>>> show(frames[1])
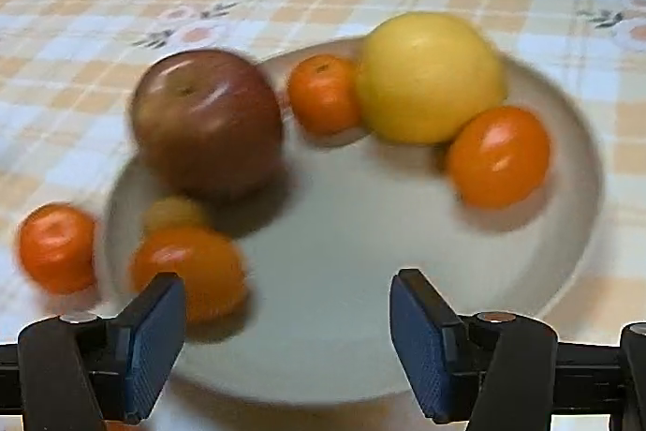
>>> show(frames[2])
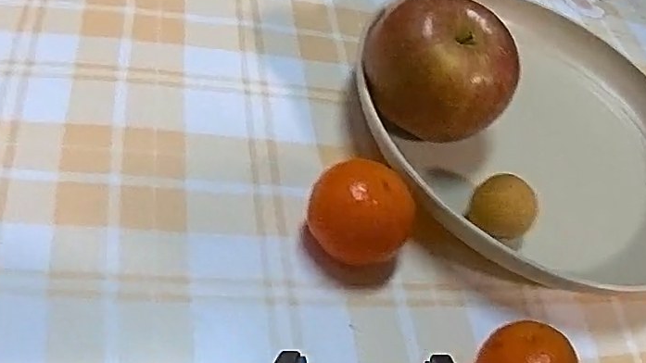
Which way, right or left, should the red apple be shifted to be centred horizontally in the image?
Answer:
Left
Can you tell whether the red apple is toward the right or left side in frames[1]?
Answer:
Left
